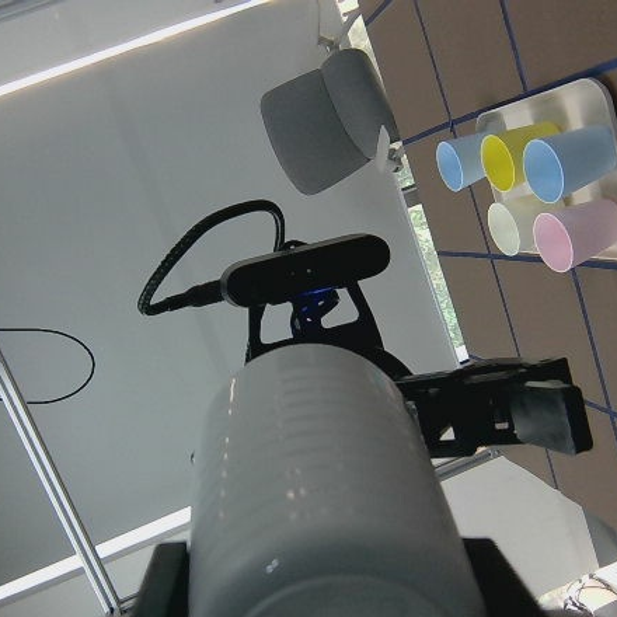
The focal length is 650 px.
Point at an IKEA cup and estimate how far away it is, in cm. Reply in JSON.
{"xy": [561, 161], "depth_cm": 71.9}
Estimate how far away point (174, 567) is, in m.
0.139
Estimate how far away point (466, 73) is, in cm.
99.3
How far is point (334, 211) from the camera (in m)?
2.404
